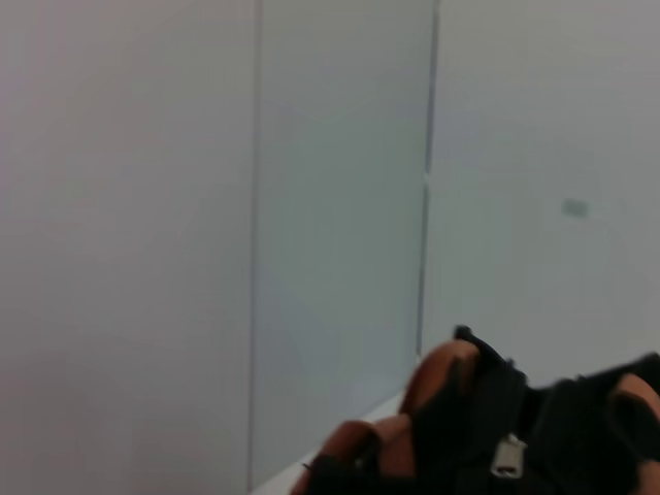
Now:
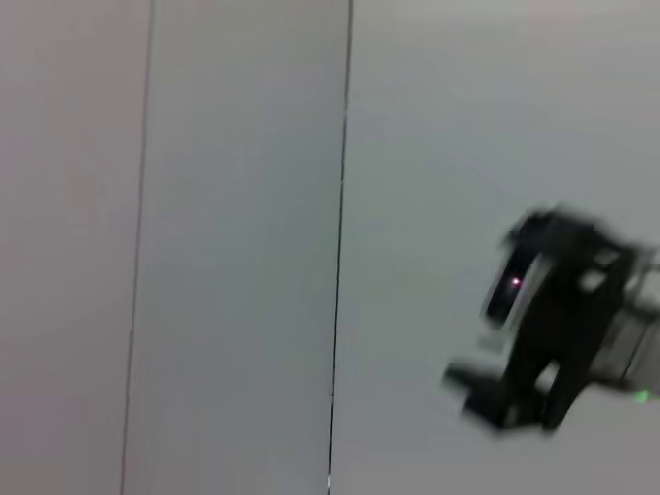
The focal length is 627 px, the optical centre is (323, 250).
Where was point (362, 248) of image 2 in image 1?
[444, 136]
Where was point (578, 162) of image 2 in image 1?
[656, 36]
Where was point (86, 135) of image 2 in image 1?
[204, 32]
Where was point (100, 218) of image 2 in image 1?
[219, 103]
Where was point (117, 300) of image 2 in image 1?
[235, 172]
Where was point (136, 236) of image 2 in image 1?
[247, 119]
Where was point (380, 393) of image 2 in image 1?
[462, 269]
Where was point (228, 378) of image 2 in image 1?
[326, 247]
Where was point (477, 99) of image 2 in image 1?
out of view
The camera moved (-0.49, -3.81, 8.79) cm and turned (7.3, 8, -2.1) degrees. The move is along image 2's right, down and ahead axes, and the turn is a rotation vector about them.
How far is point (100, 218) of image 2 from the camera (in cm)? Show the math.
Match in image 1: (219, 103)
Lens distortion: small
With the camera's turn undone = (219, 103) rotated by (-7.3, -8, 2.1) degrees = (134, 177)
Parallax in y = 177 − 218 = -41 px
Pixels from centre = 177 − 250 = -73 px
Depth = (focal length × move down − pixels from centre × move ahead) / parallax = (627 × (-3.81) − (-73) × 8.79) / (-41) = (-2388.87 − (-641.67)) / (-41) = -1747.2 / (-41) = 42.6 cm
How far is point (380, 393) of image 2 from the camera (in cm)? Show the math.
Match in image 1: (462, 269)
Lens distortion: small
With the camera's turn undone = (462, 269) rotated by (-7.3, -8, 2.1) degrees = (371, 352)
Parallax in y = 352 − 393 = -41 px
Pixels from centre = 352 − 250 = 102 px
Depth = (focal length × move down − pixels from centre × move ahead) / parallax = (627 × (-3.81) − 102 × 8.79) / (-41) = (-2388.87 − 896.58) / (-41) = -3285.45 / (-41) = 80.1 cm
